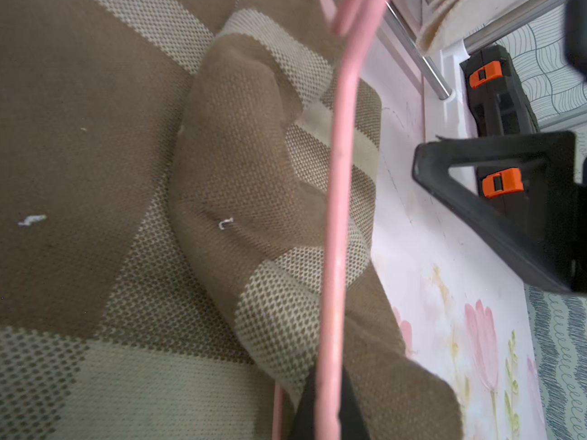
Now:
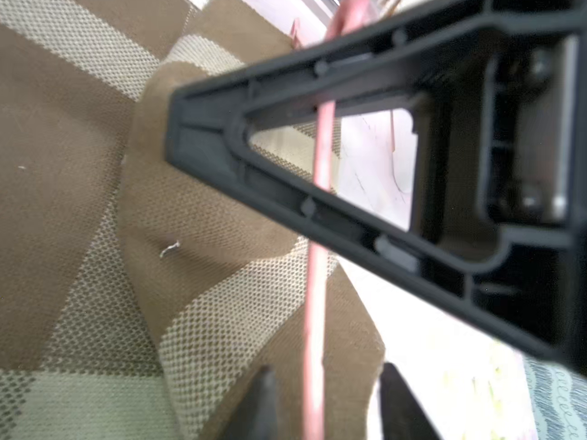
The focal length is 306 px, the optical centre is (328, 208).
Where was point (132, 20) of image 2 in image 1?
out of view
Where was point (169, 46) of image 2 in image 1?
[223, 20]
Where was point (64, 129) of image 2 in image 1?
[124, 94]
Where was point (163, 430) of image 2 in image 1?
[207, 412]
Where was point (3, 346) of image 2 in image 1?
[61, 310]
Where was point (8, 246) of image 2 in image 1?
[68, 208]
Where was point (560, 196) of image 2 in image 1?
moved
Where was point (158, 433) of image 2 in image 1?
[202, 415]
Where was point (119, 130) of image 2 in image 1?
[175, 101]
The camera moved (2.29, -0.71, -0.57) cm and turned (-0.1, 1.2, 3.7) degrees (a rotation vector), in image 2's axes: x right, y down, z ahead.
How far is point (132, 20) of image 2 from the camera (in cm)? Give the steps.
In image 1: out of view, so can't triangulate
Estimated depth ≈ 16.7 cm
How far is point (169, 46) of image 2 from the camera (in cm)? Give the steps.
In image 1: (223, 20)
Lens distortion: small, but non-square pixels can throw off triangulation
Estimated depth ≈ 18.0 cm
